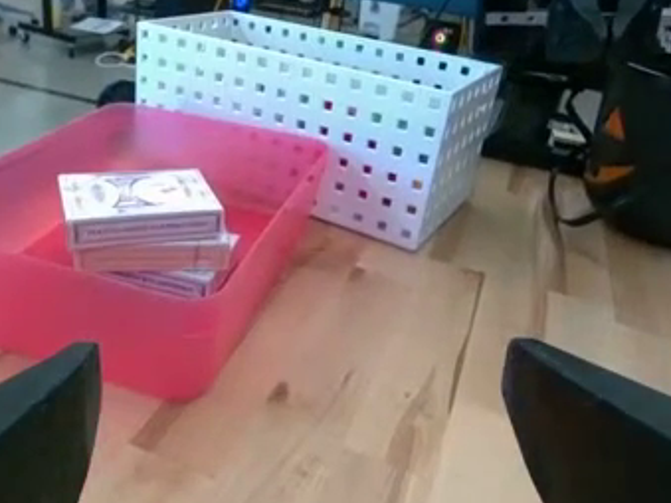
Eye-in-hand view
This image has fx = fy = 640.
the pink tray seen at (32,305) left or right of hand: left
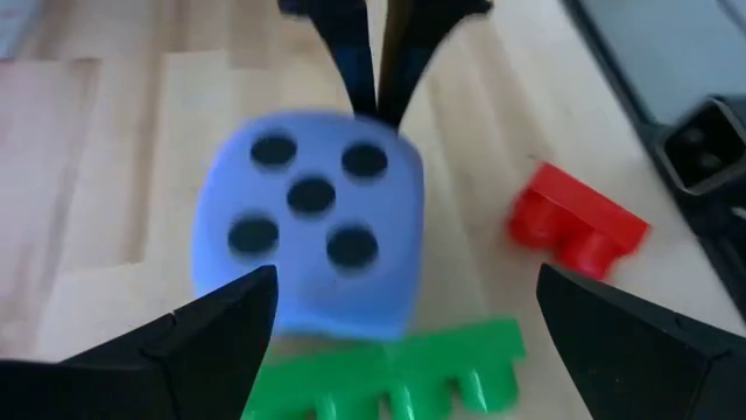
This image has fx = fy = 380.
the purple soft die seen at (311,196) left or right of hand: left
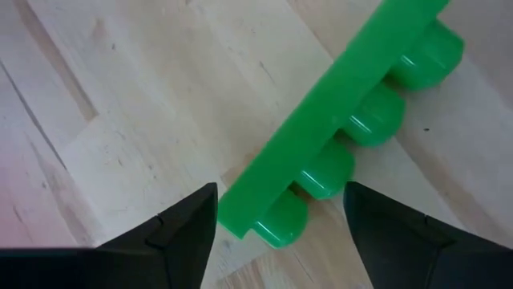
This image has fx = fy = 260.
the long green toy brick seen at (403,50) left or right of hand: right
